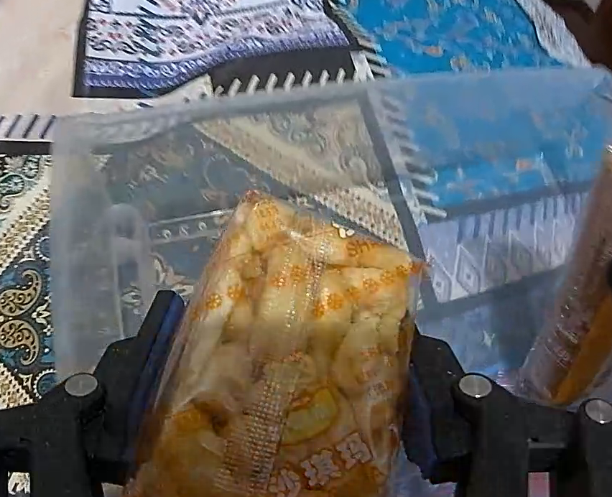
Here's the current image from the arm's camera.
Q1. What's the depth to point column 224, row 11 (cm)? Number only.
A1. 25.2

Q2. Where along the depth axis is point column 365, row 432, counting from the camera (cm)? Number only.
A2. 7.9

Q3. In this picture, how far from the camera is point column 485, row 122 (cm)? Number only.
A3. 23.8

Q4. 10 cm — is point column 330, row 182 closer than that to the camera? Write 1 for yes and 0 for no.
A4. 0

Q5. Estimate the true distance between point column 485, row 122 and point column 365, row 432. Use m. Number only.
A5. 0.214

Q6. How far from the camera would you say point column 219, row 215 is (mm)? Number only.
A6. 201

